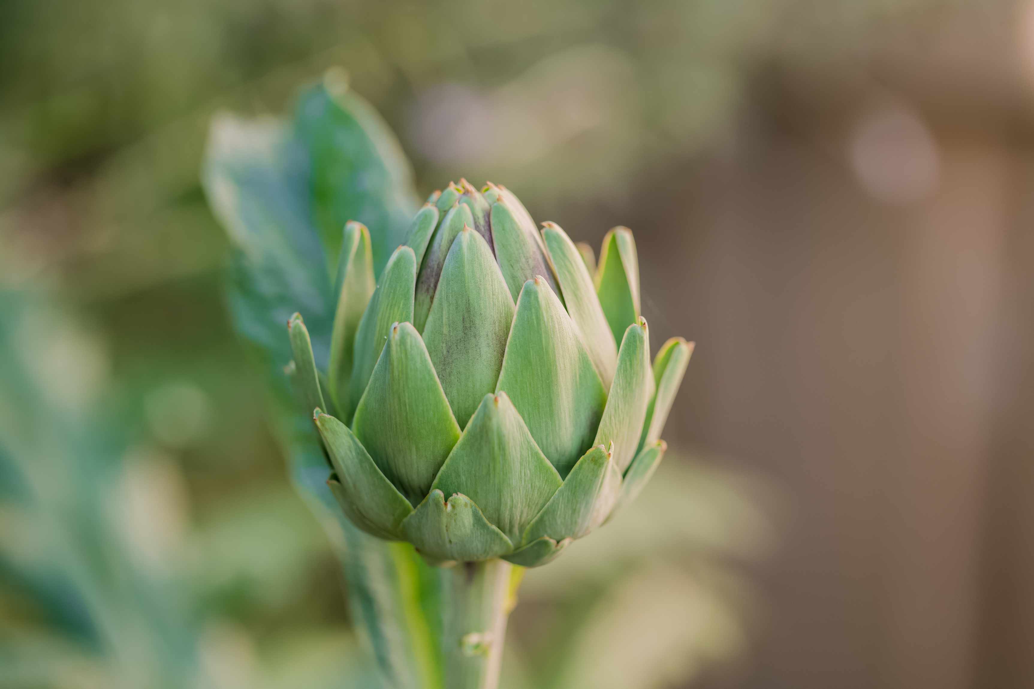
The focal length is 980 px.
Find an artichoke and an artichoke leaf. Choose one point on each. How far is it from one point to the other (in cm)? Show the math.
Artichoke: at (487, 381), depth ≈ 20.4 cm
Artichoke leaf: at (551, 378), depth ≈ 20.4 cm
Difference in the image plane ≈ 1.3 cm
Depth difference = 20.4 - 20.4 = 0.0 cm
Straight-line distance = √(difference in the image plane² + depth difference²) = √(1.3² + 0.0²) = 1.3 cm
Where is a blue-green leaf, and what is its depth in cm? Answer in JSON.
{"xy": [268, 232], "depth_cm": 27.5}
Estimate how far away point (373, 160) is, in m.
0.276
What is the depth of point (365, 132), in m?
0.280
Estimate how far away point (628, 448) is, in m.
0.212
